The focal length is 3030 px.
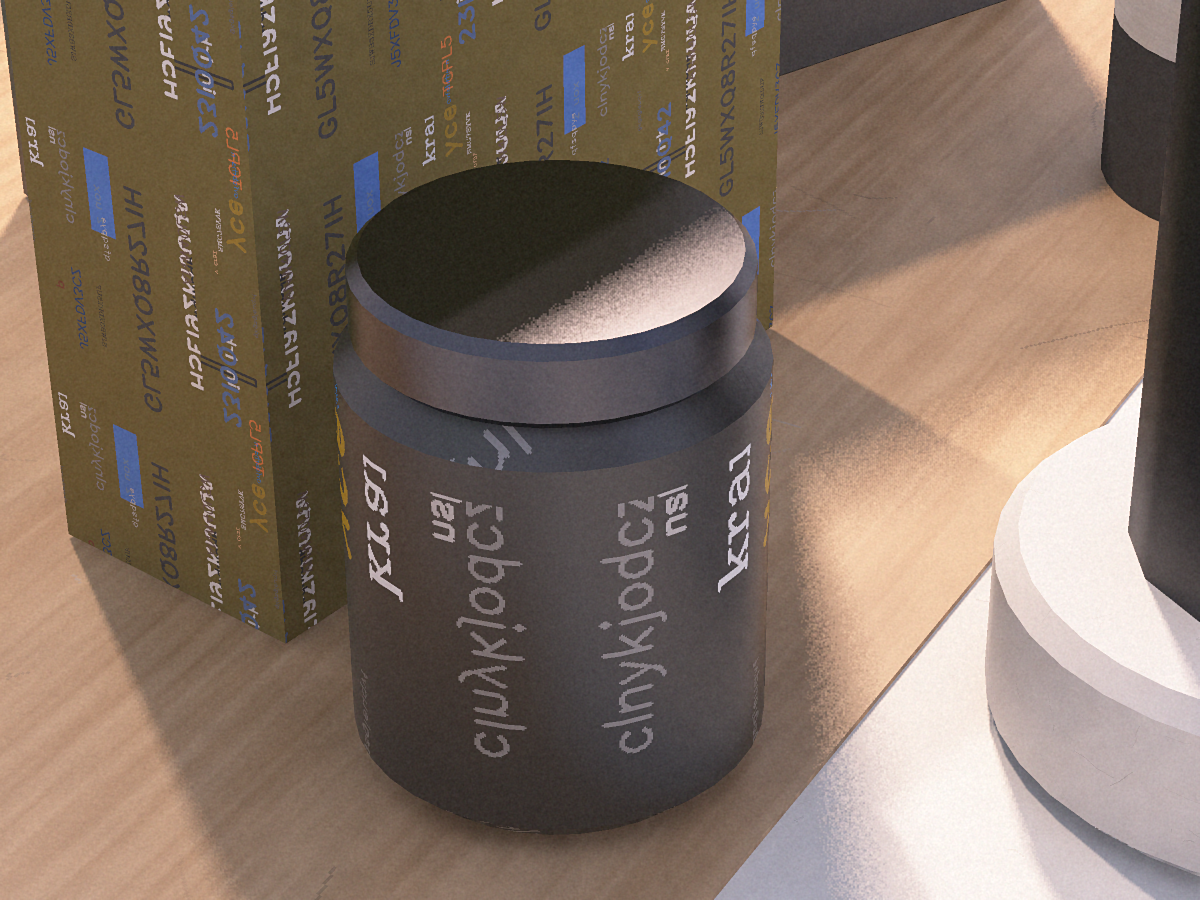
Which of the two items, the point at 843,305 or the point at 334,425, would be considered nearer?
the point at 334,425

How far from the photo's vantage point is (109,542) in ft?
1.906

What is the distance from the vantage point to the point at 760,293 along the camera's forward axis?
0.648 meters

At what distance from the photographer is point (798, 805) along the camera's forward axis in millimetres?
519

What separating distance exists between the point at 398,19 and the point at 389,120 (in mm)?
18

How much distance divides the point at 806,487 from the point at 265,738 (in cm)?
12.9

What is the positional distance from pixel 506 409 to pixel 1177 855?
0.135m

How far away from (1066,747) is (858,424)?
13.1 cm

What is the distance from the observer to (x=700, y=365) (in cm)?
47.0

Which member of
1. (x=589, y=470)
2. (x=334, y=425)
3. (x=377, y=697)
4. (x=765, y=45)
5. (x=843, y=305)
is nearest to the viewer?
(x=589, y=470)

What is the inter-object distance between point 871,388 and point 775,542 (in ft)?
0.204

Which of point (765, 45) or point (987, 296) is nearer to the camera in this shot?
point (765, 45)

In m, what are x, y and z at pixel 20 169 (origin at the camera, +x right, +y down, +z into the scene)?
(-0.138, -0.067, 0.724)

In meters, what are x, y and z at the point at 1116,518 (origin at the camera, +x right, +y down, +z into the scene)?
(0.090, 0.012, 0.531)

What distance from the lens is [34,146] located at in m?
0.542

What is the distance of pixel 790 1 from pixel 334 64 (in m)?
0.263

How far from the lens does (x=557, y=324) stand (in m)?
0.465

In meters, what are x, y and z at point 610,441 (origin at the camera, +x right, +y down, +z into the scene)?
(0.002, -0.001, 0.468)

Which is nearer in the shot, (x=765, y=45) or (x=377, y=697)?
(x=377, y=697)

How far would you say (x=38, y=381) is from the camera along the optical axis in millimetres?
640

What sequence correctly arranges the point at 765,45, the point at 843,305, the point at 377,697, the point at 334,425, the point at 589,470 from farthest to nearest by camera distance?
1. the point at 843,305
2. the point at 765,45
3. the point at 334,425
4. the point at 377,697
5. the point at 589,470

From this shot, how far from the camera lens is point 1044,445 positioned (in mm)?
615

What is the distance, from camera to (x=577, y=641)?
48.3 centimetres
